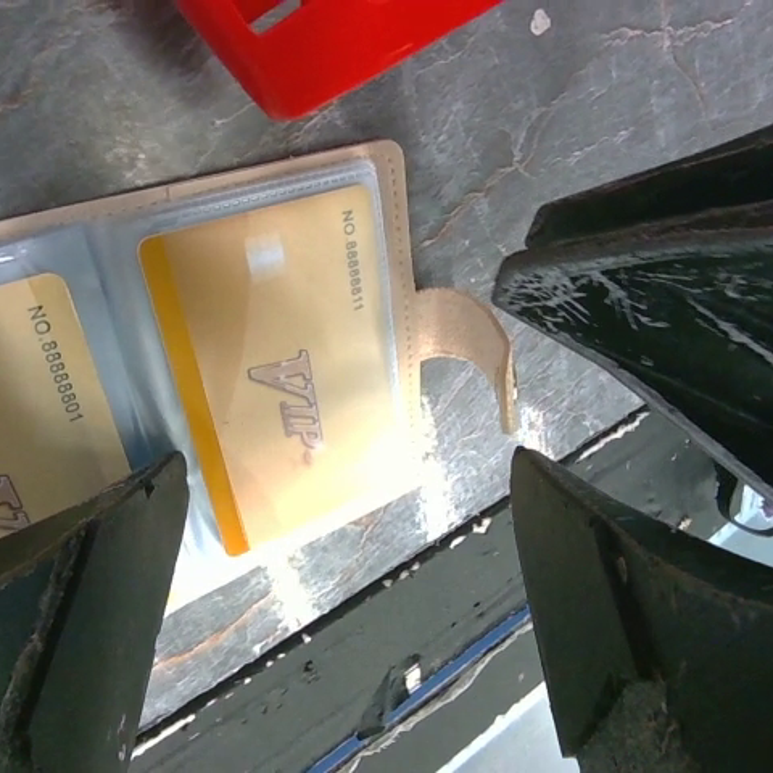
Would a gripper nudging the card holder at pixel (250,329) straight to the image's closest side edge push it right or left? left
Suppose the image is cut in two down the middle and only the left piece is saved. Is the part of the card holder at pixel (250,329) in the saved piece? yes
